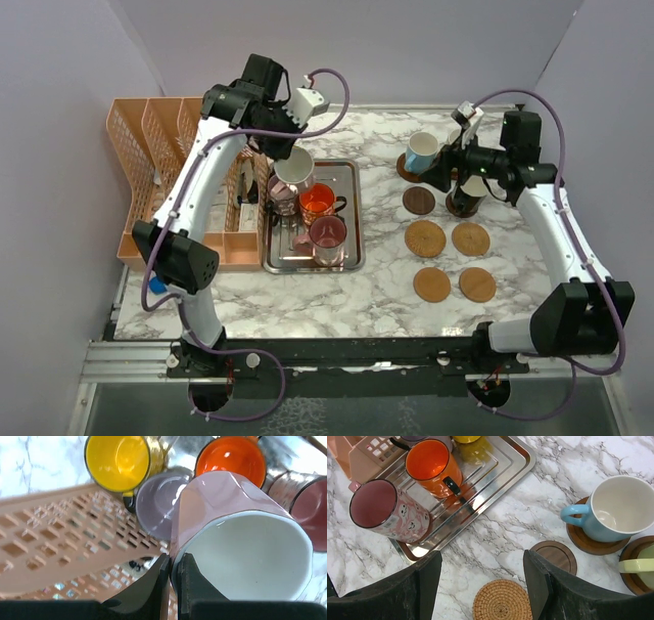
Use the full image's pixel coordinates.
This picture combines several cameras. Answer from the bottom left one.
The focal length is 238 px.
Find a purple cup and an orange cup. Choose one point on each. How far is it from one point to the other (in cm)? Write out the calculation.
Purple cup: at (155, 498), depth ≈ 37.4 cm
Orange cup: at (230, 459), depth ≈ 30.8 cm
Difference in the image plane ≈ 11.4 cm
Depth difference = 37.4 - 30.8 = 6.6 cm
Straight-line distance = sqrt(difference in the image plane^2 + depth difference^2) = sqrt(11.4^2 + 6.6^2) = 13.2 cm
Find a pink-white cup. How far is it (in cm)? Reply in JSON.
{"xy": [245, 537], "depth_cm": 18.0}
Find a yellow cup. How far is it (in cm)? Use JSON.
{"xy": [118, 456], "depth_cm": 37.0}
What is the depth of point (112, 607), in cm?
6.8
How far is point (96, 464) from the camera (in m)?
0.318
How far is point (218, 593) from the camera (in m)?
0.084
